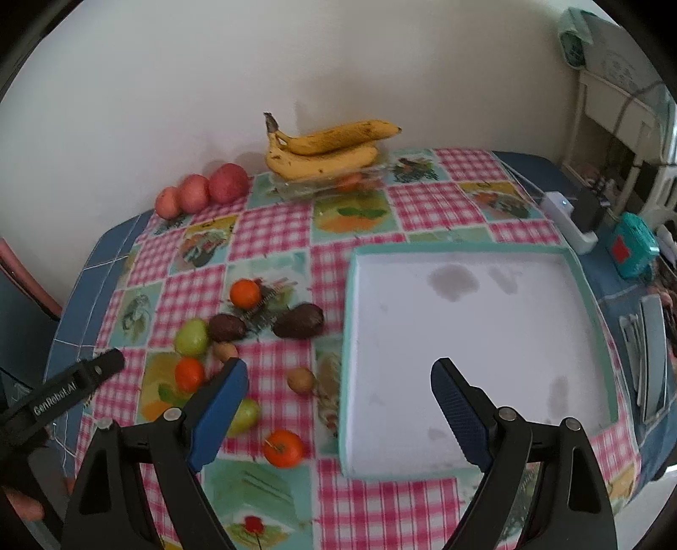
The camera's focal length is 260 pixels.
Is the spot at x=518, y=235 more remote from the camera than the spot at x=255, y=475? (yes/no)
Yes
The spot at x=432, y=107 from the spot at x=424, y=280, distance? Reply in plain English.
I get 36.4 cm.
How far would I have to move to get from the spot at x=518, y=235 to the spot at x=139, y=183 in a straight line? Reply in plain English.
roughly 77.9 cm
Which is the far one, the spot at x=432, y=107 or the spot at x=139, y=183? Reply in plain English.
Farther: the spot at x=139, y=183
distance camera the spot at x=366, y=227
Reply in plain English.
33.2 cm or so.
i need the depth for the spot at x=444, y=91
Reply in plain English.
Somewhere near 35.1 cm.
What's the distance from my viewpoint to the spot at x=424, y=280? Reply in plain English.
Depth: 27.7 cm.
